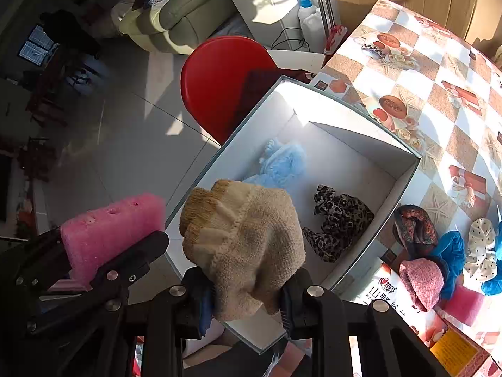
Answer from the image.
**Question:** If a radar at the camera scanned the scene, which of the leopard-print scrunchie or the beige knitted glove would give the shorter echo delay?
**Answer:** the beige knitted glove

**Question:** If a detector's box slid from the beige knitted glove onto the leopard-print scrunchie by mistake, did it slide left or right?
**Answer:** right

**Question:** A cursor meant for the beige knitted glove was placed on the leopard-print scrunchie by mistake. Which direction, as seen in this photo, corrects it: left or right?
**Answer:** left

**Question:** To back away from the dark patterned cloth seen at (417, 228), should the gripper move toward the right or left side of the image?
**Answer:** left

